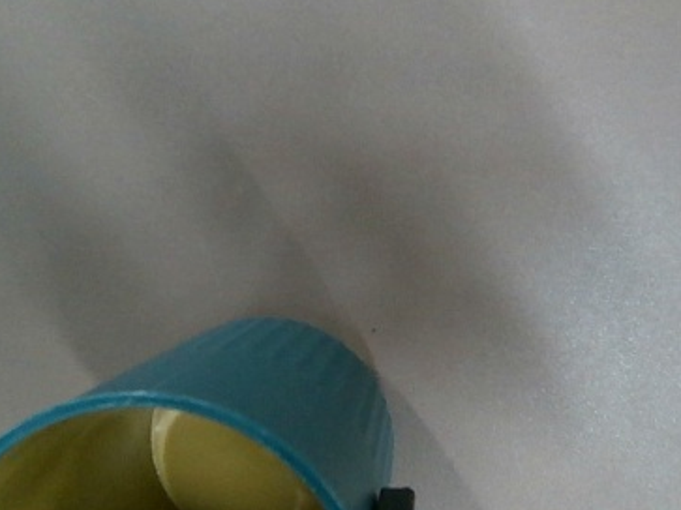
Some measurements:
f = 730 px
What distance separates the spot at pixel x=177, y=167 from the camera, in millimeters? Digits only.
234

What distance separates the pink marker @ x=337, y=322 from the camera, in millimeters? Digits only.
not in this picture

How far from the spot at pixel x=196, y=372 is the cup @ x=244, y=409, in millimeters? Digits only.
27

